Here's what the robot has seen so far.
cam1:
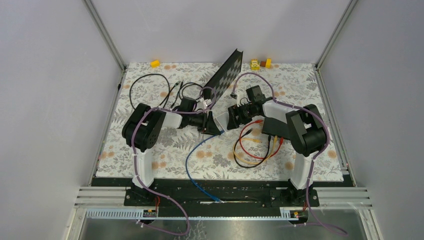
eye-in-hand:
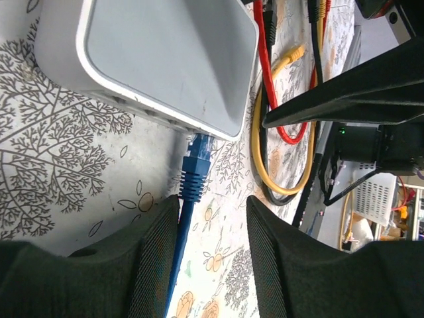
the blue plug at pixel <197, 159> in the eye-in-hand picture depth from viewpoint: 0.139 m
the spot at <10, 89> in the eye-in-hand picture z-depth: 0.083 m
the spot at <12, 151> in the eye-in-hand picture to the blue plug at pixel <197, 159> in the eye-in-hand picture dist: 0.075 m
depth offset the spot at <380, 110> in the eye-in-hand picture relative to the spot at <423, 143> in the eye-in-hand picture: -0.249 m
